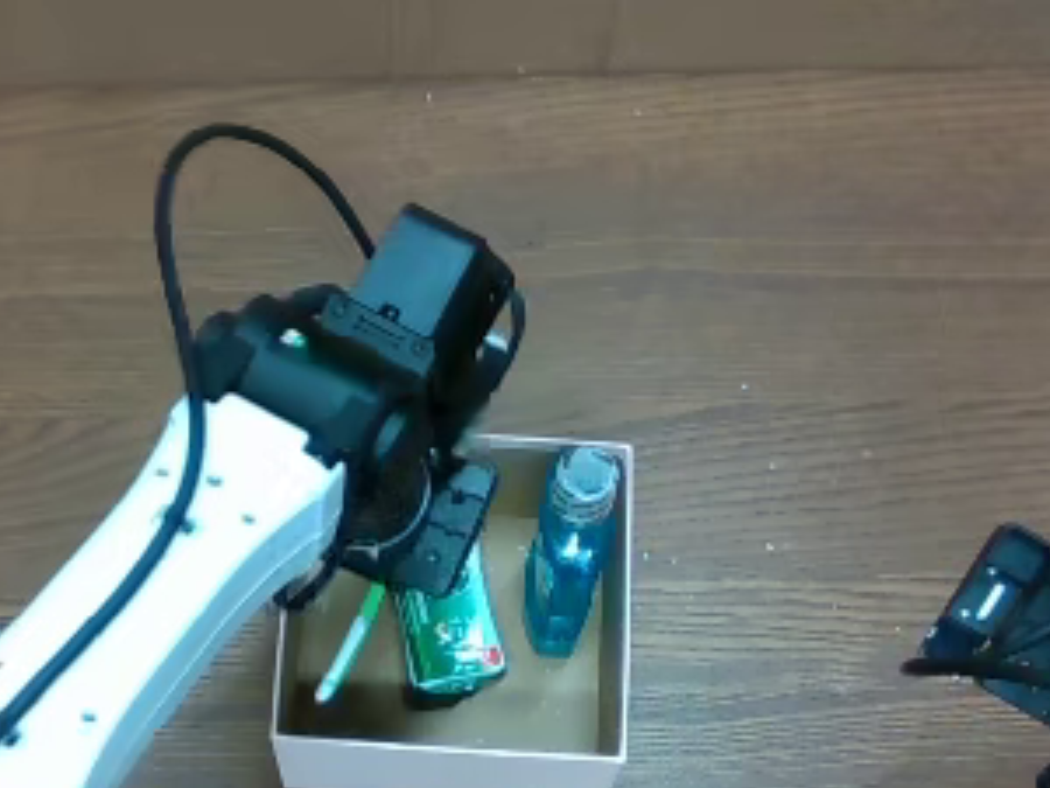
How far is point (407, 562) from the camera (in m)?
0.737
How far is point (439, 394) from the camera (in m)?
0.664
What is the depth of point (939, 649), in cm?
68.1
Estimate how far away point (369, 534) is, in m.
0.689
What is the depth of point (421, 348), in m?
0.622
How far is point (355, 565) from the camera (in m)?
0.740
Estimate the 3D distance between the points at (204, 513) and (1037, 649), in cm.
35.3
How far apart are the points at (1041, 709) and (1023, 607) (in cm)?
4.2
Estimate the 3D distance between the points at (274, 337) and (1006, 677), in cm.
32.9
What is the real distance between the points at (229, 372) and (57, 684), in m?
0.138
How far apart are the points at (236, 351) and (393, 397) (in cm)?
5.8
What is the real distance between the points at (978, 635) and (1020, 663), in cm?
2.6
